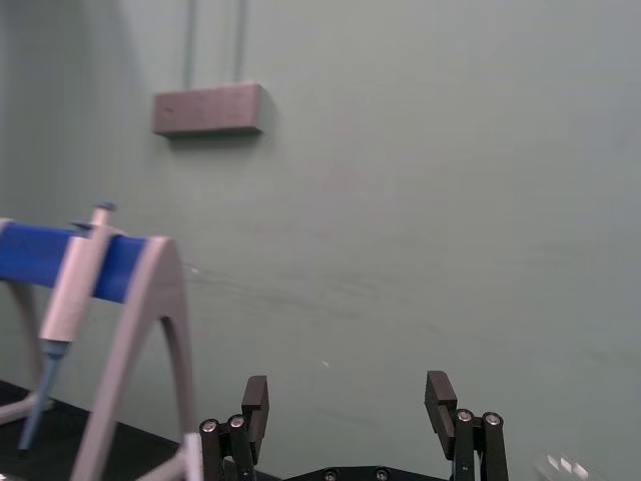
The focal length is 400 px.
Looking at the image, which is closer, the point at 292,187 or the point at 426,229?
the point at 426,229

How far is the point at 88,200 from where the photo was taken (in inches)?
39.05

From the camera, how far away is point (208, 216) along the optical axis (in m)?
0.842

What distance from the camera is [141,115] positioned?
3.027 ft

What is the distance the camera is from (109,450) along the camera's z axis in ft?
1.614

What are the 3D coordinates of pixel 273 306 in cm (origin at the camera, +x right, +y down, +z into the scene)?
(-9.9, 11.7, 77.7)

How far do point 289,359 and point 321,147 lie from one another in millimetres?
408

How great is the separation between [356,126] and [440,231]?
24.3 cm

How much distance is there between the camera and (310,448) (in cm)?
74.0

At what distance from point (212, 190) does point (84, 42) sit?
58.2cm

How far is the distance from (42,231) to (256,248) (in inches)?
14.97

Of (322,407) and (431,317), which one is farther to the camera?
(322,407)

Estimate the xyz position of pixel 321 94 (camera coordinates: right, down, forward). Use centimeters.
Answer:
(-0.7, -28.7, 74.2)

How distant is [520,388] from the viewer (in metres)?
0.602

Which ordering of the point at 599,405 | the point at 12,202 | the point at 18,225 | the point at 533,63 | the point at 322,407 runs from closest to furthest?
the point at 18,225, the point at 599,405, the point at 533,63, the point at 322,407, the point at 12,202

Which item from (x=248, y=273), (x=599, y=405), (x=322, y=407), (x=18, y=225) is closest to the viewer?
(x=18, y=225)

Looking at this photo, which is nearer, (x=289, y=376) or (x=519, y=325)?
(x=519, y=325)

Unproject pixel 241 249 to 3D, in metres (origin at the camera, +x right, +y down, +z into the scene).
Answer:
(-0.169, 0.004, 0.808)

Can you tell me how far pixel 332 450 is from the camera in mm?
723

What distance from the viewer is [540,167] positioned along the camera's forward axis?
1.960 feet

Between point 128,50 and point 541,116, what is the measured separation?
3.009 ft

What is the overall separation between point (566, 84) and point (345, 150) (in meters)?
0.359

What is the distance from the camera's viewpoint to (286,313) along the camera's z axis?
0.765m
